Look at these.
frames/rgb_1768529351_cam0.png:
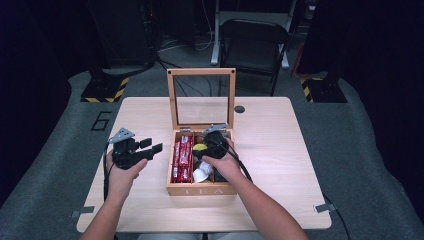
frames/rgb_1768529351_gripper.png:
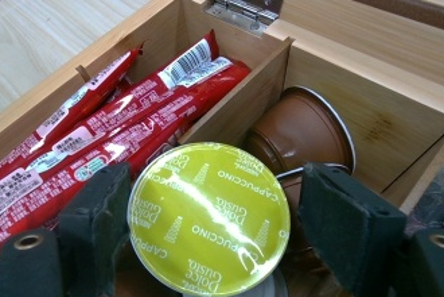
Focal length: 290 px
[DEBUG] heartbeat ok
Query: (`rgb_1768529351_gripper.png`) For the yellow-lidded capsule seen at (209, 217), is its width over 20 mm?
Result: Yes
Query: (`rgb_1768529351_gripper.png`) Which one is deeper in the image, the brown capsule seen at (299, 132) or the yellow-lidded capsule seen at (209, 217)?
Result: The farther one is the brown capsule.
